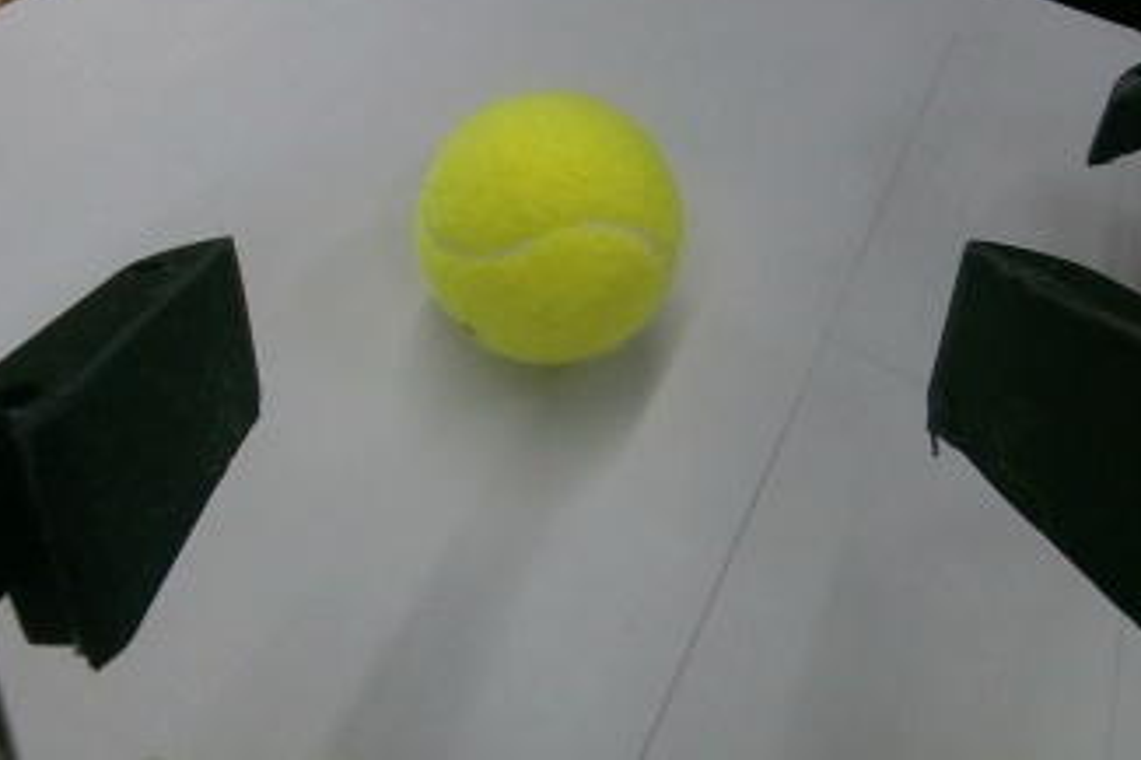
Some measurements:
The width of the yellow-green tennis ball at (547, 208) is 6.2 centimetres.
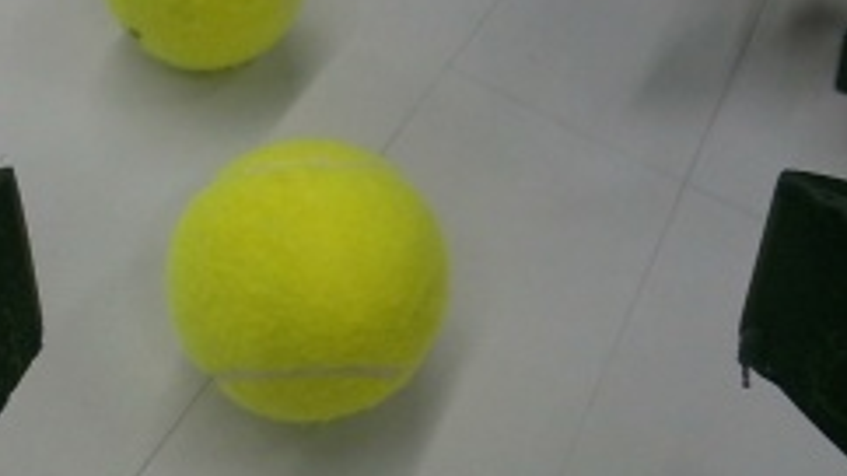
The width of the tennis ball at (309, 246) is 6.1 centimetres.
